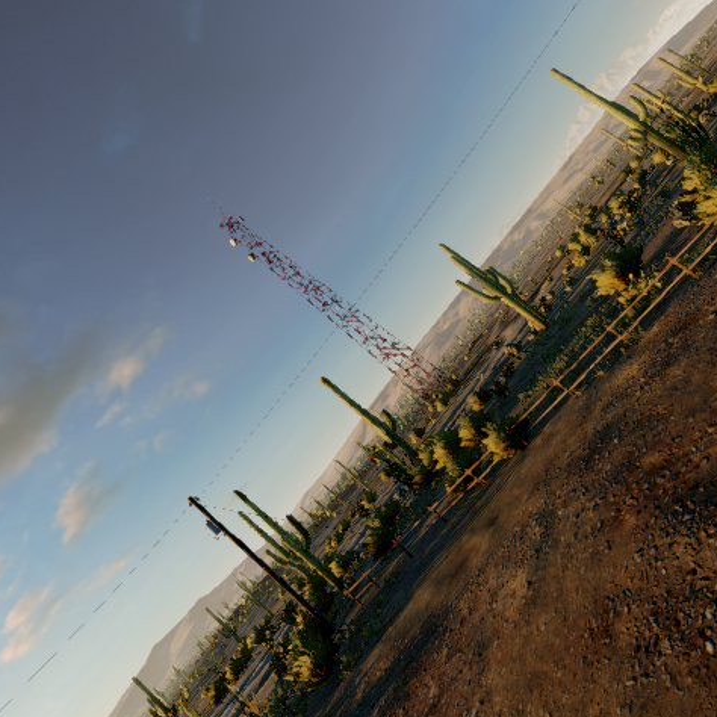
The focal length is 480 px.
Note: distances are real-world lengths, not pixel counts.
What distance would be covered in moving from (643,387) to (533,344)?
21.9 meters

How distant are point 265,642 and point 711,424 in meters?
48.2

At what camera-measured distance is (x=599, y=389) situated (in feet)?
45.8

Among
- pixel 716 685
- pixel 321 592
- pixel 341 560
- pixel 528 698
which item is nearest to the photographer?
pixel 716 685

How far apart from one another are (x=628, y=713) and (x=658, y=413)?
557 centimetres

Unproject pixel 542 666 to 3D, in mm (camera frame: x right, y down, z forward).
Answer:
(2714, 4424, 7403)

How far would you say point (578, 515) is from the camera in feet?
31.2

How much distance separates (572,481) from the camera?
10.9 metres

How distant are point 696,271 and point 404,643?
529 inches

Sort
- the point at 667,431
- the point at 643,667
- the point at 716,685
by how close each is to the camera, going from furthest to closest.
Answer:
the point at 667,431, the point at 643,667, the point at 716,685

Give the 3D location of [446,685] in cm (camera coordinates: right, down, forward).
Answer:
(176, 624, 995)

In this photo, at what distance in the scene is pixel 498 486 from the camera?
55.6 ft

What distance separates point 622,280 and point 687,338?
10464 millimetres

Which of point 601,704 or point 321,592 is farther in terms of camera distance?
point 321,592

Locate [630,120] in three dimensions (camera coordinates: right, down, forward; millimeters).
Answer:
(16664, -14603, 27420)

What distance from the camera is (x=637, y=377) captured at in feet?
38.4

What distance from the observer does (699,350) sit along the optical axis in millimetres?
9484

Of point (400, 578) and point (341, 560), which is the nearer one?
point (400, 578)

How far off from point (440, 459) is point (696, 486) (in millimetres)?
20283

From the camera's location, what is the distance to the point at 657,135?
89.0 feet

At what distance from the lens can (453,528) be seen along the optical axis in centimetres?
1836

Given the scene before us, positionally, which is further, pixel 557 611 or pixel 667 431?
pixel 667 431

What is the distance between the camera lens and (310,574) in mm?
41815
